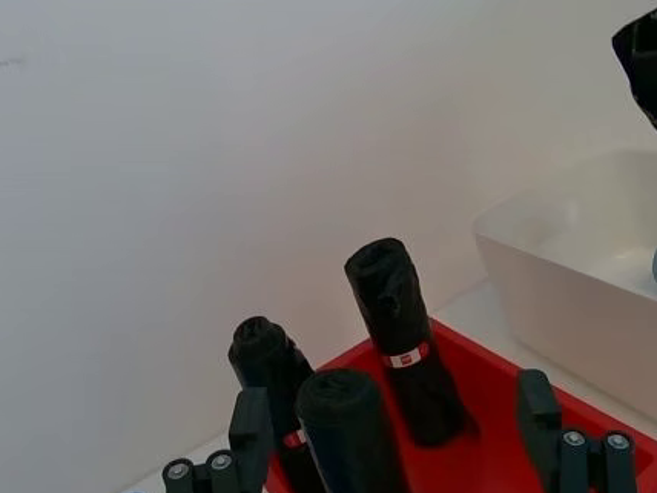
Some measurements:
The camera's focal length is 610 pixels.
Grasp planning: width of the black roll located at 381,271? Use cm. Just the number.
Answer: 3.8
